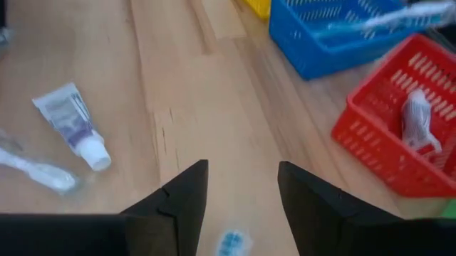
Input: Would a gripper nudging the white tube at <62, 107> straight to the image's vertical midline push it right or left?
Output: Right.
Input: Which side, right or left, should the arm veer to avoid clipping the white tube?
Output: Right.
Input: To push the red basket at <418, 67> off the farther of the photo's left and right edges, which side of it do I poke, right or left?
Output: Right.
